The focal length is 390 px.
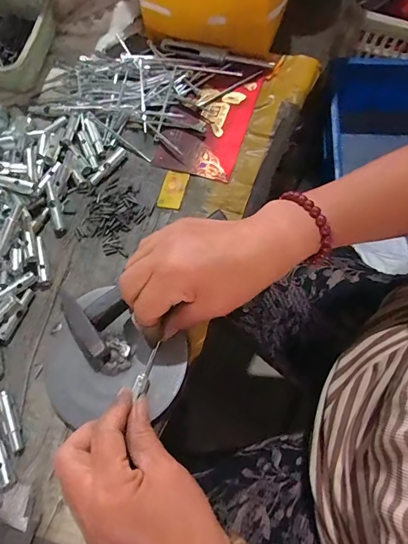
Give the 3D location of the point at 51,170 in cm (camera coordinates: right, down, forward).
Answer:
(-16.0, -10.7, 40.5)

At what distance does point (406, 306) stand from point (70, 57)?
508 millimetres

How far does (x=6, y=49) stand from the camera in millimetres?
475

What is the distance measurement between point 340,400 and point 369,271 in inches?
8.06

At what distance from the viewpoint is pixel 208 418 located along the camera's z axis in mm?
917

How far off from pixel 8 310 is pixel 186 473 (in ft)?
0.70

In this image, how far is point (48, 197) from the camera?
0.39m

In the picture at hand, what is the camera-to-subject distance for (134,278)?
11.65 inches

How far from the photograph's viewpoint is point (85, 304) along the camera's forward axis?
0.36m

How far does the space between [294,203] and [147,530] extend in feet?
0.82

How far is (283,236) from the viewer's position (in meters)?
0.29

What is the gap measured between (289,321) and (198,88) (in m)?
0.31

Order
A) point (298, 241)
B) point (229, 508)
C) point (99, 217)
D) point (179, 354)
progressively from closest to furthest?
point (298, 241) → point (179, 354) → point (99, 217) → point (229, 508)

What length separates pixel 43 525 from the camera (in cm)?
30.5

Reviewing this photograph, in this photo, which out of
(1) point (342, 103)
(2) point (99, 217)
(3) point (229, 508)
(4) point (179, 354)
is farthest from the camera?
(1) point (342, 103)

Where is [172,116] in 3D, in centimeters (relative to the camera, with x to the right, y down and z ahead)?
(-3.6, -17.4, 43.2)

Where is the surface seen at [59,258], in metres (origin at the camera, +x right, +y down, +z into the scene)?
(-0.144, -0.013, 0.385)

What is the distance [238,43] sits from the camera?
0.45 meters

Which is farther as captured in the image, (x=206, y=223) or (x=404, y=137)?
(x=404, y=137)

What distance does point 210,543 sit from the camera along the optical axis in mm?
254

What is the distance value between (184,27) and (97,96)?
128 mm

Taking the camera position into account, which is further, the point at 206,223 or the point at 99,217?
the point at 99,217

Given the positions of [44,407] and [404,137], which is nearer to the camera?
[44,407]
